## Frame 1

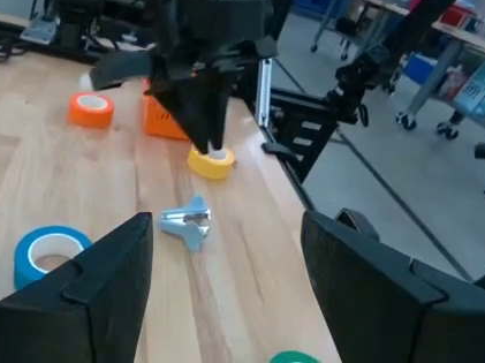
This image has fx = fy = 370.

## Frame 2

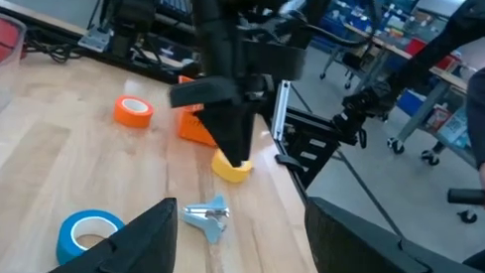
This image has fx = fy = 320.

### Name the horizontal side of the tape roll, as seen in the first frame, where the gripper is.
right

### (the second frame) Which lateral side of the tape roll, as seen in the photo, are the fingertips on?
right

